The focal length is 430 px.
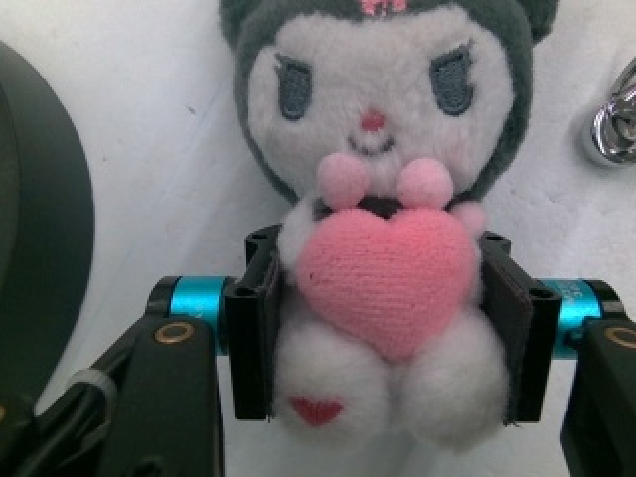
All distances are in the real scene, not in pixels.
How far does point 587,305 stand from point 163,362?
7.1cm

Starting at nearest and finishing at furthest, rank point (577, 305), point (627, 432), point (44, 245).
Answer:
point (627, 432) < point (577, 305) < point (44, 245)

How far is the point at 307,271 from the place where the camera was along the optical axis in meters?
0.065

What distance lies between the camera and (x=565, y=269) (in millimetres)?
119

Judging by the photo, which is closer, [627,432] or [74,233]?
[627,432]

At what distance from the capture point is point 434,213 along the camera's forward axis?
6.6 cm

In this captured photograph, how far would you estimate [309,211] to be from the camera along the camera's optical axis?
7.3 centimetres

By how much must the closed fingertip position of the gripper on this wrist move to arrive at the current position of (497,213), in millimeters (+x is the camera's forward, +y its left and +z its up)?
(8, -38, 15)

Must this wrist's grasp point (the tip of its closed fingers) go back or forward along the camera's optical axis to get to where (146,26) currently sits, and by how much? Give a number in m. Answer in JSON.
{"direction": "forward", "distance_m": 0.020}

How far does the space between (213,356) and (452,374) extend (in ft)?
0.113

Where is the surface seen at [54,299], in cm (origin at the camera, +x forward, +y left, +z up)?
(11.1, 6.7, -1.5)

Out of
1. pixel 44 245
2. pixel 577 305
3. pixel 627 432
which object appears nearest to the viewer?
pixel 627 432

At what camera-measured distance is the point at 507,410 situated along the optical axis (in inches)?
2.68

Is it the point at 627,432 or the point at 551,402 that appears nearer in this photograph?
the point at 627,432

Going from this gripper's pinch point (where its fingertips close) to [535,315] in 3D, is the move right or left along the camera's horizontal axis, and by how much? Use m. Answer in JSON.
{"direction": "right", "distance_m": 0.020}

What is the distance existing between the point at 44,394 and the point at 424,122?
12.1 cm

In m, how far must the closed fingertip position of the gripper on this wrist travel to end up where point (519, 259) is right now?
0.044

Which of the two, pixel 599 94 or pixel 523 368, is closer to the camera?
pixel 523 368

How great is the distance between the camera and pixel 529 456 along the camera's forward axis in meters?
0.114

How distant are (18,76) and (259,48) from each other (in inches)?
3.01

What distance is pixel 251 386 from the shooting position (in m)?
0.068

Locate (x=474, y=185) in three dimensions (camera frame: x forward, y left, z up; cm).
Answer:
(7.6, -2.8, 0.9)

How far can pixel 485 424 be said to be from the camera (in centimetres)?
6.4

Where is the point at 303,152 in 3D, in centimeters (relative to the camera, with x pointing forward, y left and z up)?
(7.1, 0.2, 1.4)

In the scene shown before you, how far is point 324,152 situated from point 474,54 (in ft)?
0.090

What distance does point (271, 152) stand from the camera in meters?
0.074
